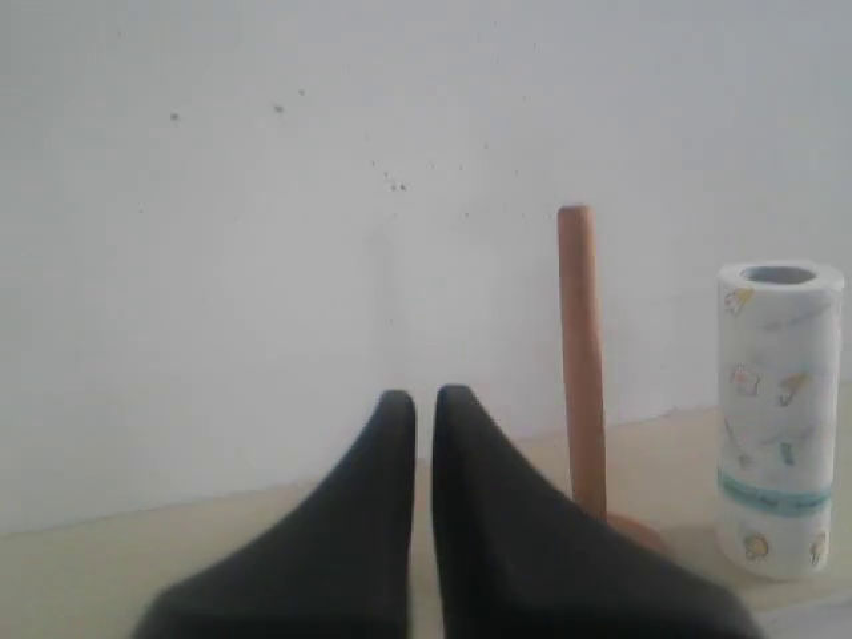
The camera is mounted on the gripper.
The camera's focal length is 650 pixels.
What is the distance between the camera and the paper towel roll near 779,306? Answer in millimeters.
462 millimeters

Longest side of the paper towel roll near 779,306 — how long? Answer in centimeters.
24.9 centimeters

